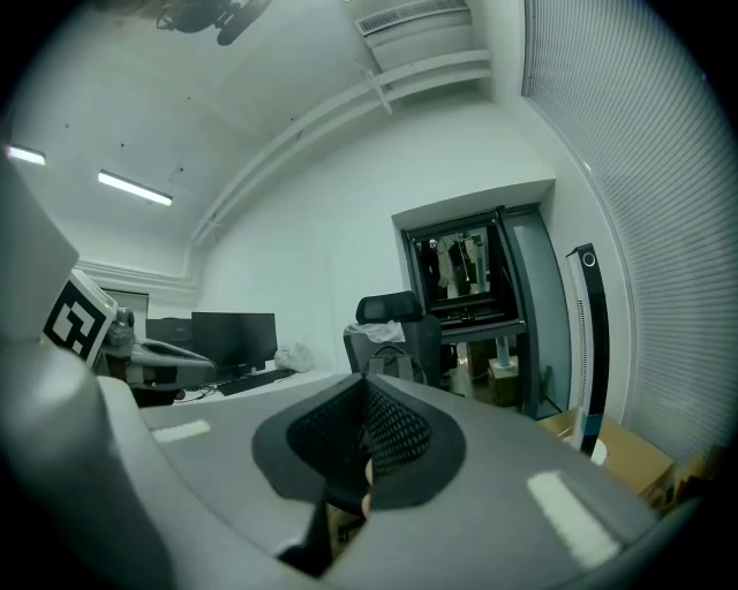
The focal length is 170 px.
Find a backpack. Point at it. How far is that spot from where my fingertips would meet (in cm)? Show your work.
Where the fingertips would meet: at (355, 371), depth: about 10.7 cm
Backpack: at (390, 361), depth: about 74.0 cm
Ahead = object depth - fingertip depth = 74.0 - 10.7 = 63.3 cm
Right of the fingertips: about 11.4 cm
Down from the fingertips: about 26.5 cm
Distance = sqrt(ahead^2 + right^2 + down^2) = sqrt(63.3^2 + 11.4^2 + 26.5^2) = 69.6 cm
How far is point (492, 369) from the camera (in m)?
1.49
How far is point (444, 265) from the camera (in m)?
1.60
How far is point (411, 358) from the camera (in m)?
0.70
